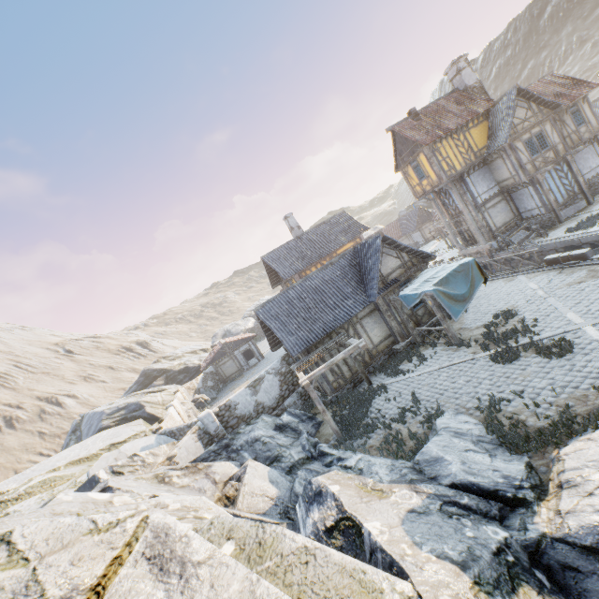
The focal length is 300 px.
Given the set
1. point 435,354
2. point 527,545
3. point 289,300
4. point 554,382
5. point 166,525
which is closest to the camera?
point 166,525

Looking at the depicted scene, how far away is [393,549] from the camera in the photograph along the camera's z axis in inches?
192

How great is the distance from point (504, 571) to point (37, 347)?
92.3 m

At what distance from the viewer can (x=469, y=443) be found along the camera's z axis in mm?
8219

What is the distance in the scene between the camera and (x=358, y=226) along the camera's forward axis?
29234 millimetres

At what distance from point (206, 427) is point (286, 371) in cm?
552

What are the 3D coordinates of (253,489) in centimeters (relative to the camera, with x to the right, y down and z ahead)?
(-140, 576, 906)

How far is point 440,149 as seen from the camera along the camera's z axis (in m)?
22.4

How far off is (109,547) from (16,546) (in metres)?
1.03

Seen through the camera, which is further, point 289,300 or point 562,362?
point 289,300

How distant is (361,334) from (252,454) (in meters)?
8.33

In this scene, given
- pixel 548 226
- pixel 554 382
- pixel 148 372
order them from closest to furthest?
pixel 554 382 → pixel 548 226 → pixel 148 372

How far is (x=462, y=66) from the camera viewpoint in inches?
947

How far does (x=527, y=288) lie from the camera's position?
607 inches

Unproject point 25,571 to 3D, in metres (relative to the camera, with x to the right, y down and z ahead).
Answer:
(-3.01, 2.99, 3.30)

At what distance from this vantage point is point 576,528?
507cm

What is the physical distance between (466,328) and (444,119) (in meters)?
17.4

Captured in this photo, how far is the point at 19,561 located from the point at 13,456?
56081 mm

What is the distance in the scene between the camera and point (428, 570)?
444 cm

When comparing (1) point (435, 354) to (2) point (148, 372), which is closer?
(1) point (435, 354)

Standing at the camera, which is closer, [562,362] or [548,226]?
[562,362]

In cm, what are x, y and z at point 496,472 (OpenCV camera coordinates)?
(458, 401, 696)

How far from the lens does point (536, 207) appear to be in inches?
885
